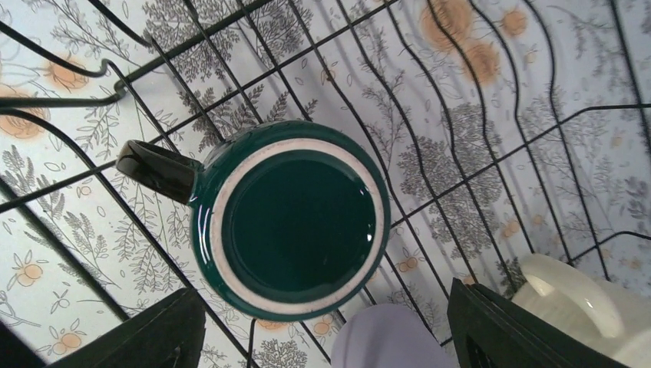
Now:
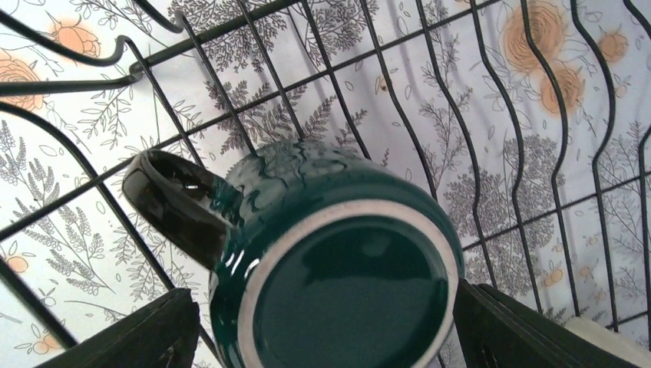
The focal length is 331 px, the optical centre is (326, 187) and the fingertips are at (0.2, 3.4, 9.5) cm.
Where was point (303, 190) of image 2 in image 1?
[249, 138]
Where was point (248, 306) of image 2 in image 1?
[216, 225]
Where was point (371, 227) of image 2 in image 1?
[301, 159]
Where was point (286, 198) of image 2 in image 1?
[236, 145]
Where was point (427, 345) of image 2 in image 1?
[367, 253]
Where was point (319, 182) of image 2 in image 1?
[262, 130]
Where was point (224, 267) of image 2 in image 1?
[194, 201]
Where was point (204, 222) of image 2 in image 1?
[180, 179]
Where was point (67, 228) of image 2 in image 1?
[73, 234]
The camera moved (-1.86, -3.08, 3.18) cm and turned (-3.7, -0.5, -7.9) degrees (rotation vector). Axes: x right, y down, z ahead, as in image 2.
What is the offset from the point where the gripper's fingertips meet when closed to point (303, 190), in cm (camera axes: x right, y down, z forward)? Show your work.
Match in image 1: (249, 138)
Lens distortion: small
Corrected for the turn = (249, 138) rotated by (3.7, 0.5, 7.9) degrees = (260, 106)
Shift in y = 106 - 190 = -84 px
Pixels from centre = 106 - 187 = -81 px
Depth = (focal length * move down - pixels from centre * move ahead) / shift = (331 * (-3.08) - (-81) * 3.18) / (-84) = (-1019.48 - (-257.58)) / (-84) = -761.9 / (-84) = 9.1 cm
Right of the camera = (x - centre x) * depth / focal length = (303 - 326) * 9.1 / 331 = -0.6 cm
Down from the camera = (y - centre y) * depth / focal length = (190 - 187) * 9.1 / 331 = 0.1 cm
From the fingertips = (right, down, depth) - fingertips = (-0.6, 0.1, 9.1) - (0.2, 3.4, 9.5) = (-0.8, -3.3, -0.4) cm
If I closed now, would that point be between the fingertips? no
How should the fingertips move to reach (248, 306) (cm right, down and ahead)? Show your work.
Match in image 1: (216, 225)
Lens distortion: small
Corrected for the turn = (216, 225) rotated by (3.7, 0.5, 7.9) degrees = (217, 188)
Shift in y = 188 - 306 = -118 px
Pixels from centre = 188 - 187 = 1 px
Depth = (focal length * move down - pixels from centre * move ahead) / shift = (331 * (-3.08) - 1 * 3.18) / (-118) = (-1019.48 - 3.18) / (-118) = -1022.66 / (-118) = 8.7 cm
Right of the camera = (x - centre x) * depth / focal length = (248 - 326) * 8.7 / 331 = -2.1 cm
Down from the camera = (y - centre y) * depth / focal length = (306 - 187) * 8.7 / 331 = 3.1 cm
From the fingertips = (right, down, depth) - fingertips = (-2.1, 3.1, 8.7) - (0.2, 3.4, 9.5) = (-2.3, -0.3, -0.8) cm
If I closed now, would that point be between the fingertips? maybe
